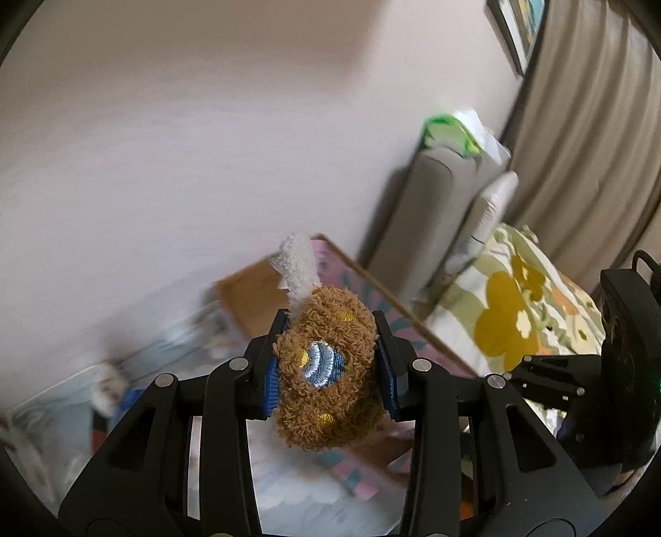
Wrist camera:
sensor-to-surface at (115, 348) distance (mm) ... 237
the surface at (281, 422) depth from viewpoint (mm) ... 85
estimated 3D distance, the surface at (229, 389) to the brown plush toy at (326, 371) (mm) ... 36
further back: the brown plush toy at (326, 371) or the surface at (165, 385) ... brown plush toy at (326, 371)
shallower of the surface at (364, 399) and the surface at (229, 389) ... surface at (229, 389)
